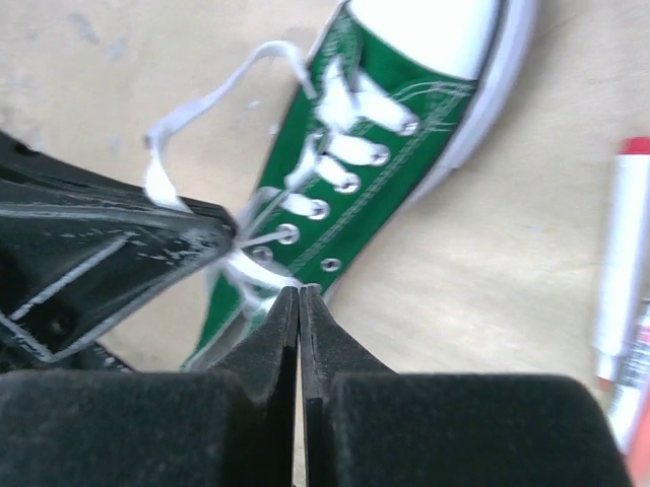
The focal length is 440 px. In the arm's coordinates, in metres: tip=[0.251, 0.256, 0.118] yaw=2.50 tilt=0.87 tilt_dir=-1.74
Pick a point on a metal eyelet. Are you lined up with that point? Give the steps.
Metal eyelet: pixel (284, 227)
Where the gripper would land if lowered vertically: (394, 253)
Gap right in the picture ≈ -0.032 m
Gap up in the picture ≈ 0.017 m
Picture right, in the arm's axes = (cos(yaw), sin(yaw)) = (cos(2.50), sin(2.50)) = (-0.801, 0.598)
Picture up, in the arm's axes = (-sin(yaw), cos(yaw)) = (-0.598, -0.801)
Move = gap right * picture right + gap up * picture up = -0.032 * (-0.801, 0.598) + 0.017 * (-0.598, -0.801) = (0.015, -0.033) m
New position = tip + move = (0.251, 0.256) + (0.015, -0.033) = (0.266, 0.223) m
Length of the move = sqrt(0.015^2 + (-0.033)^2) = 0.036 m
Lined up (within 0.02 m)? 0.036 >= 0.02, so no
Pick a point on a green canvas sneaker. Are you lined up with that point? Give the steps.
Green canvas sneaker: pixel (407, 76)
Where the gripper would land if lowered vertically: (394, 253)
Gap right in the picture ≈ 0.018 m
Gap up in the picture ≈ 0.081 m
Picture right, in the arm's axes = (cos(yaw), sin(yaw)) = (cos(2.50), sin(2.50)) = (-0.801, 0.598)
Picture up, in the arm's axes = (-sin(yaw), cos(yaw)) = (-0.598, -0.801)
Move = gap right * picture right + gap up * picture up = 0.018 * (-0.801, 0.598) + 0.081 * (-0.598, -0.801) = (-0.063, -0.054) m
New position = tip + move = (0.251, 0.256) + (-0.063, -0.054) = (0.188, 0.202) m
Length of the move = sqrt((-0.063)^2 + (-0.054)^2) = 0.083 m
Lined up (within 0.02 m)? 0.083 >= 0.02, so no
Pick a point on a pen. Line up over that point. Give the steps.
Pen: pixel (638, 161)
Where the gripper would land if lowered vertically: (394, 253)
Gap right in the picture ≈ 0.103 m
Gap up in the picture ≈ 0.046 m
Picture right, in the arm's axes = (cos(yaw), sin(yaw)) = (cos(2.50), sin(2.50)) = (-0.801, 0.598)
Picture up, in the arm's axes = (-sin(yaw), cos(yaw)) = (-0.598, -0.801)
Move = gap right * picture right + gap up * picture up = 0.103 * (-0.801, 0.598) + 0.046 * (-0.598, -0.801) = (-0.110, 0.025) m
New position = tip + move = (0.251, 0.256) + (-0.110, 0.025) = (0.141, 0.281) m
Length of the move = sqrt((-0.110)^2 + 0.025^2) = 0.113 m
Lined up to begin with (within 0.02 m)? 0.113 >= 0.02, so no
